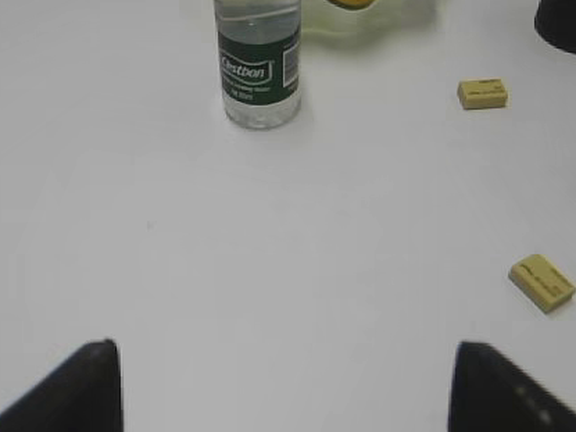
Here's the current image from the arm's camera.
the small yellow rectangular eraser block at (535, 274) L-R distance from jaws = 15.5 centimetres right
approach-axis distance from fingertips to the small yellow rectangular eraser block at (535, 274) = 26.6 centimetres
